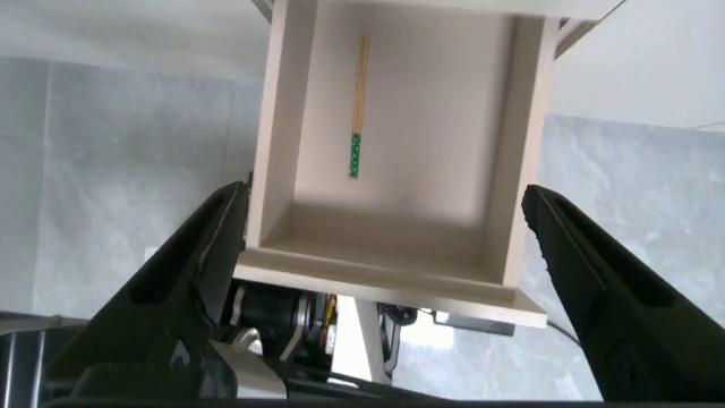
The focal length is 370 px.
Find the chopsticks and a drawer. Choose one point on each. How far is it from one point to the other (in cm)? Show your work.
Chopsticks: pixel (358, 108), depth ≈ 61.0 cm
Drawer: pixel (385, 266), depth ≈ 49.0 cm
Offset in the image plane ≈ 24.3 cm
Depth offset = 61.0 - 49.0 = 12.0 cm
Distance = sqrt(offset in the image plane^2 + depth offset^2) = sqrt(24.3^2 + 12.0^2) = 27.1 cm
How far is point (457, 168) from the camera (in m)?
0.590
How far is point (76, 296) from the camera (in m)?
1.079
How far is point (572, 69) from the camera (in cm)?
50.8
